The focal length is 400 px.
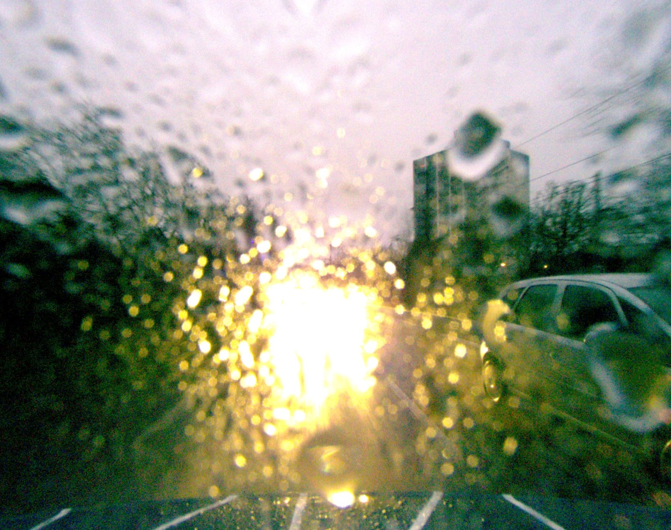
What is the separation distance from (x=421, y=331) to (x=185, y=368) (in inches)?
324

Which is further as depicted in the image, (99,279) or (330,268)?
(330,268)

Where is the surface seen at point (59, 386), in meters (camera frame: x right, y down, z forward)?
(-4.56, 2.00, 6.08)

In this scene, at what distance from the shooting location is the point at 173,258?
77.2 ft

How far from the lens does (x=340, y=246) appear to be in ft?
190

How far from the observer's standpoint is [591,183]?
4413cm

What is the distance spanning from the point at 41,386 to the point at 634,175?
44.0 m

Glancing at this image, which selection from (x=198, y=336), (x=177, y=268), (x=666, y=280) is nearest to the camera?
(x=198, y=336)

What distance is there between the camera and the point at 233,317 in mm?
20244

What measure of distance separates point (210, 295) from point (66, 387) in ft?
67.6

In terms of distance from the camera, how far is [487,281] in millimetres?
62720

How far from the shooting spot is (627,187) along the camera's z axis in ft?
116

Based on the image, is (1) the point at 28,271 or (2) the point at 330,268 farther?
(2) the point at 330,268

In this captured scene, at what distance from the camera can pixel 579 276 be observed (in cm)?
4558

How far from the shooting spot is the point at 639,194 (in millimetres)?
33845

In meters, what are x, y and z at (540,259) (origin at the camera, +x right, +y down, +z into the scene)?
(28.62, -0.54, 58.70)

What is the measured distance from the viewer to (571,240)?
45344mm

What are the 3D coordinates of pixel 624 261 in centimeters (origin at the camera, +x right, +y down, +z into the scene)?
(2784, -20, 4110)

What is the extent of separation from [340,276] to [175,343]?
47608mm

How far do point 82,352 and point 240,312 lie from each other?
595 inches

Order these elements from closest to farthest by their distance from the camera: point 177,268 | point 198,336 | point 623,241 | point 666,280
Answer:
point 198,336 < point 177,268 < point 666,280 < point 623,241

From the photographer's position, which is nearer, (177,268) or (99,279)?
(99,279)

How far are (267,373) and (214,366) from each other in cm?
166
